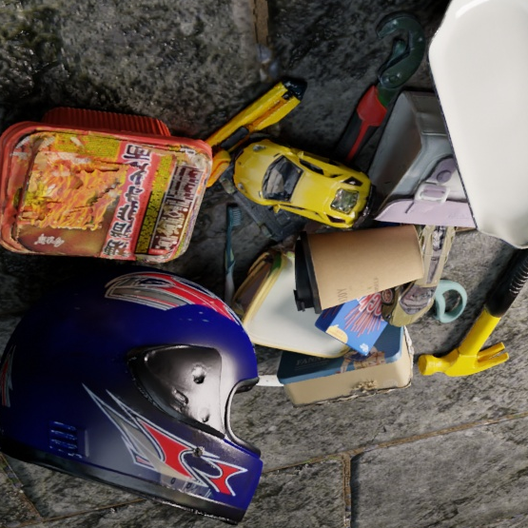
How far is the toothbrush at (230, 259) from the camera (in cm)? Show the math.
Opposite edges: (234, 204), (228, 302)
Real span across the view ≈ 11.5 cm
Apparent span = √((234 − 228)² + (302 − 204)²) = 98 px
Focal length ≈ 870 px
Depth = focal length × real span ÷ apparent span = 870 × 11.5 ÷ 98 = 102.1 cm
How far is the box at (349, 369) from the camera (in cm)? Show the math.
Opposite edges: (278, 380), (413, 353)
Real span across the view ≈ 18.1 cm
Apparent span = √((413 − 278)² + (380 − 353)²) = 138 px
Depth = focal length × real span ÷ apparent span = 870 × 18.1 ÷ 138 = 114.1 cm
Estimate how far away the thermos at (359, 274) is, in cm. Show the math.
Opposite edges: (295, 275), (423, 262)
Real span across the view ≈ 14.1 cm
Apparent span = √((423 − 295)² + (275 − 262)²) = 129 px
Depth = focal length × real span ÷ apparent span = 870 × 14.1 ÷ 129 = 95.1 cm
